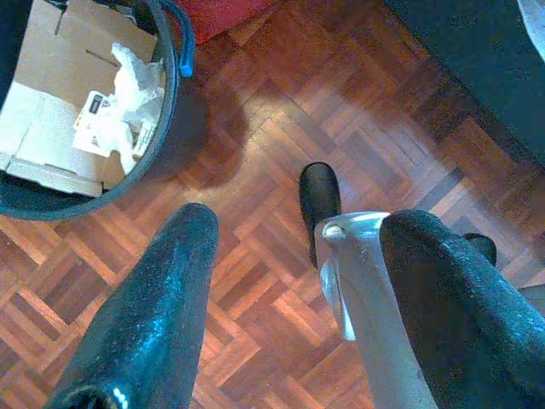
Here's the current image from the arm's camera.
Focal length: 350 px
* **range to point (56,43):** 16.5 inches
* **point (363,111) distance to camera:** 24.1 inches
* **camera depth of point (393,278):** 3.9 inches
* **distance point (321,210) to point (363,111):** 7.5 inches
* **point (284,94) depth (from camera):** 24.2 inches
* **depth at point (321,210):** 23.3 inches
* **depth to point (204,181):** 25.1 inches
